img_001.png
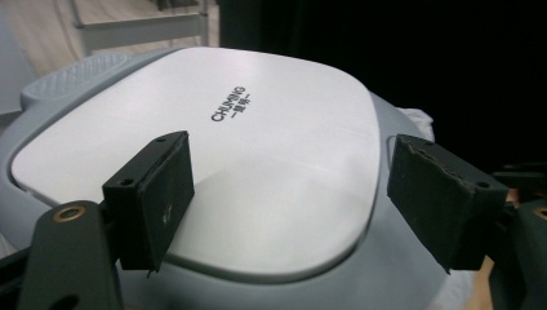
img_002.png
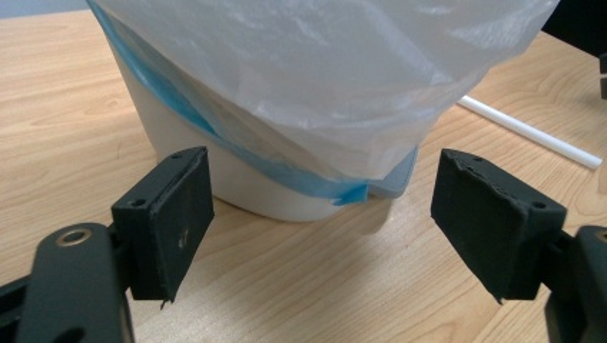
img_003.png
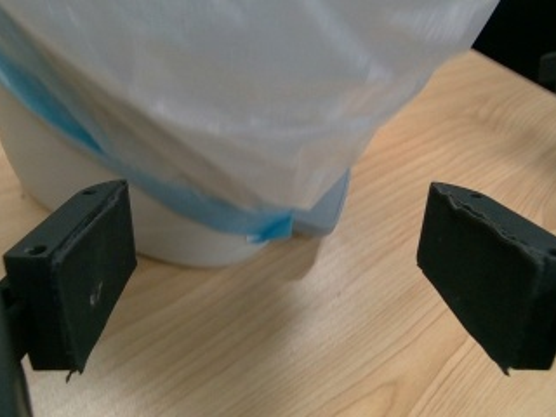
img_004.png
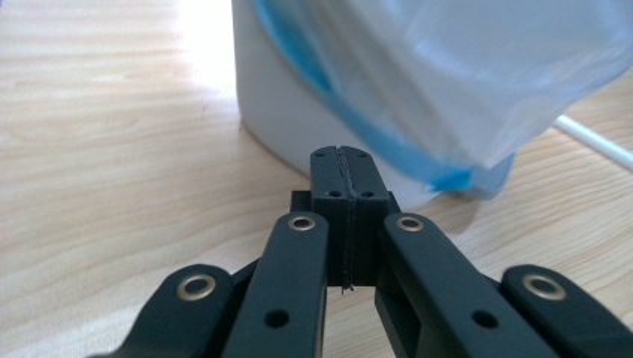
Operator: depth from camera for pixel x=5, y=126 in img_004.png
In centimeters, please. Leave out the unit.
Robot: 22.2
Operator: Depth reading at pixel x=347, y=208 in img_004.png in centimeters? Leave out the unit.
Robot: 8.6
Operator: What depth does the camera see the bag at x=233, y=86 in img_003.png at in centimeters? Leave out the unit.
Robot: 9.9
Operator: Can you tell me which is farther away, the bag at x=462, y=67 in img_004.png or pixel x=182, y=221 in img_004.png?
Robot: pixel x=182, y=221 in img_004.png
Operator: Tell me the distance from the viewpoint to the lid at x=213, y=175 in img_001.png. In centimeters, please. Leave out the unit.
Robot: 11.3
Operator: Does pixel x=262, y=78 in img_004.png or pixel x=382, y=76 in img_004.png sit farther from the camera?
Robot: pixel x=262, y=78 in img_004.png
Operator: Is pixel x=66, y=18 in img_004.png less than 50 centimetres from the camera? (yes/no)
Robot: Yes
